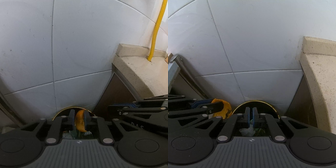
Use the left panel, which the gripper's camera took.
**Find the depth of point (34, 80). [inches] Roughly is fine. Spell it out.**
nine inches

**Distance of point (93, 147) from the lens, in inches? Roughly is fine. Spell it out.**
two inches

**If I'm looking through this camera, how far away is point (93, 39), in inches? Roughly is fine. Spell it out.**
nine inches

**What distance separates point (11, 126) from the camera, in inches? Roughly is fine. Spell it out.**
twelve inches

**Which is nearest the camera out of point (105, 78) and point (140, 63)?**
point (140, 63)

